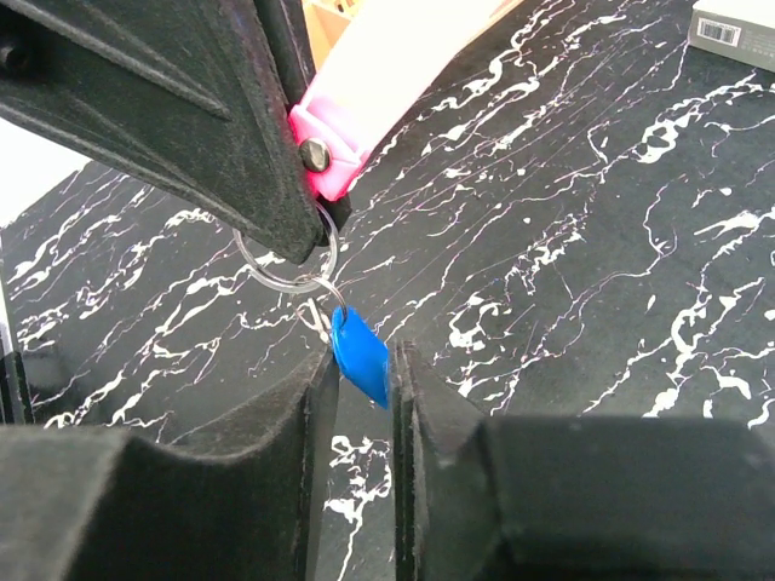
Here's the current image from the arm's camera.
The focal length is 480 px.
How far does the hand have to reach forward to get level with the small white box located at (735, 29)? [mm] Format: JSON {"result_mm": 280}
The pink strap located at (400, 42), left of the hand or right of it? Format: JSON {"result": "right"}
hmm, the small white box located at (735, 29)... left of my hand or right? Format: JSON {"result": "right"}
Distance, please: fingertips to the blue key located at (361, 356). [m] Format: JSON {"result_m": 0.012}
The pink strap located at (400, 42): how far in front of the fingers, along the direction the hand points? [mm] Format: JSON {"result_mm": 15}
